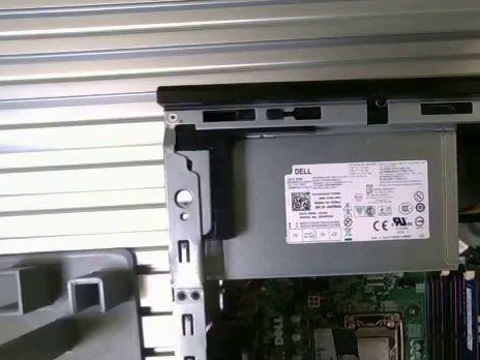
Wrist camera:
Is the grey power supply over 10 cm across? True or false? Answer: false
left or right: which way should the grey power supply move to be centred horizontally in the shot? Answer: left
